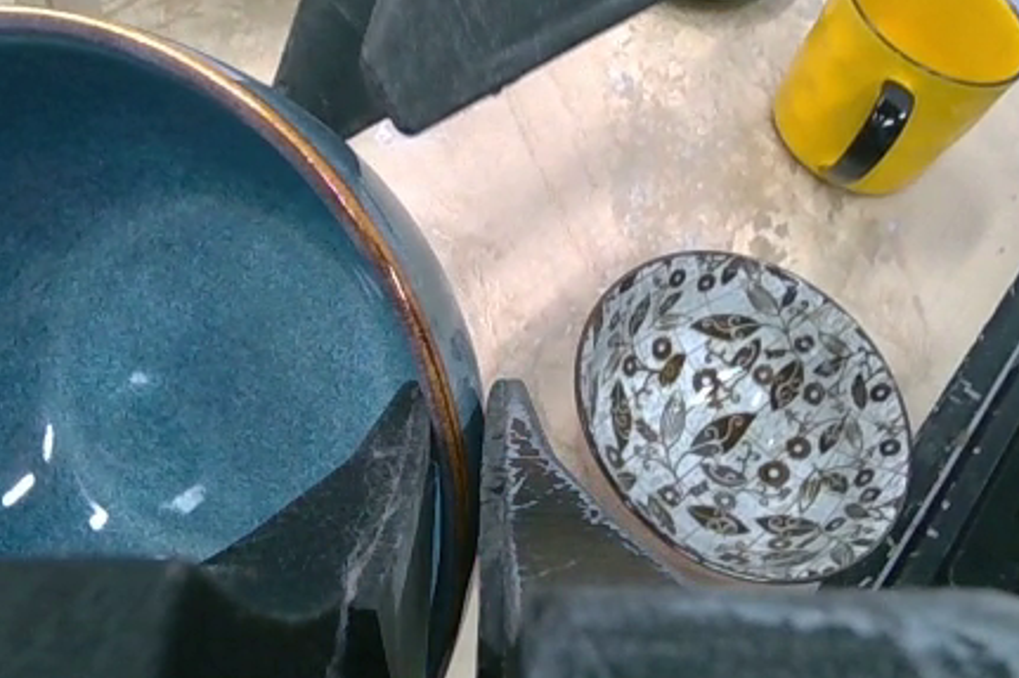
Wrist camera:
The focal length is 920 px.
Does the small grey-patterned bowl seen at (738, 400) fit in 200 mm of space side to side? Answer yes or no.
Yes.

Let me know the depth of the yellow cup seen at (935, 76). No need to be exact. Reply in plain English.
The camera sees the yellow cup seen at (935, 76) at a depth of 374 mm.

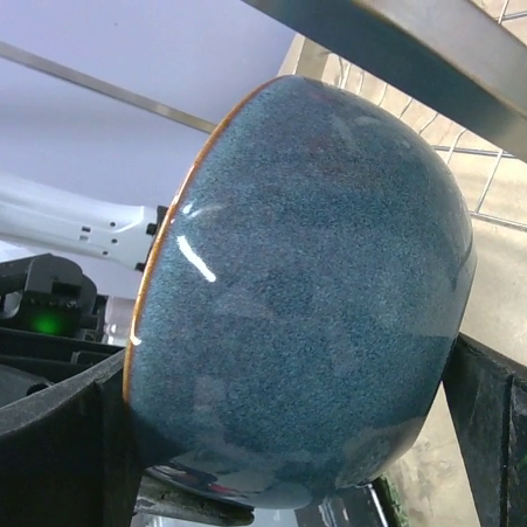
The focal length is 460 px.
Let me know the depth of the small grey-patterned bowl seen at (305, 286). No need to be exact. Reply in plain English.
The camera sees the small grey-patterned bowl seen at (305, 286) at a depth of 97 mm.

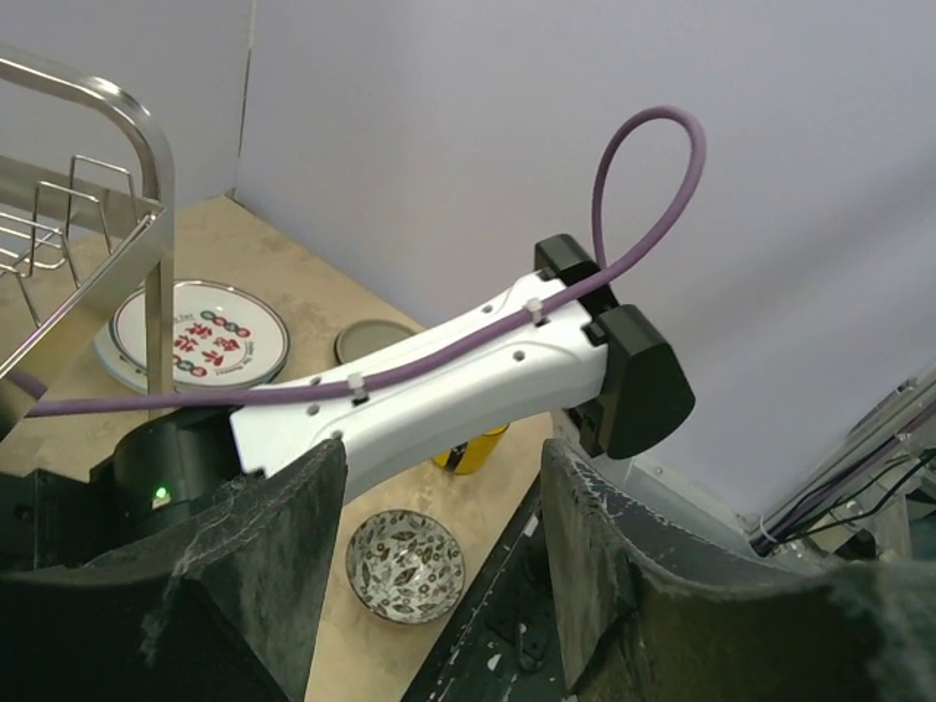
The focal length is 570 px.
Let me know the depth of the small grey-patterned bowl seen at (404, 562). No need to be exact. Reply in plain English.
The camera sees the small grey-patterned bowl seen at (404, 562) at a depth of 593 mm.

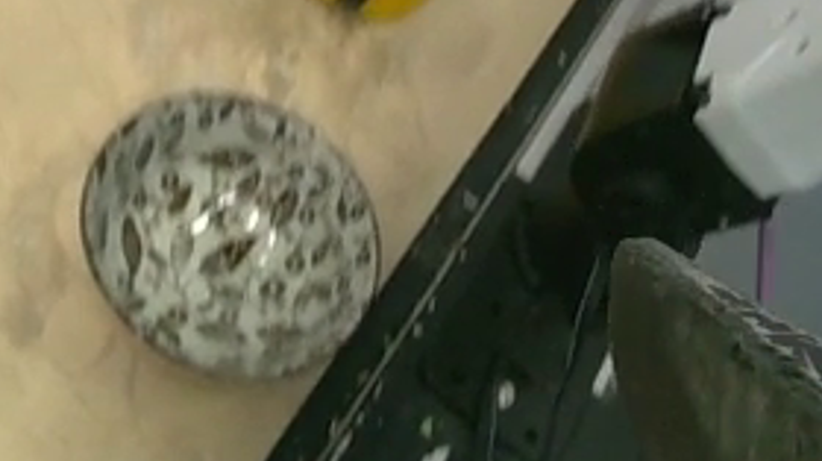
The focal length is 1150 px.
Let me know the depth of the small grey-patterned bowl seen at (230, 227). No need to be exact. Reply in plain English.
The camera sees the small grey-patterned bowl seen at (230, 227) at a depth of 481 mm.

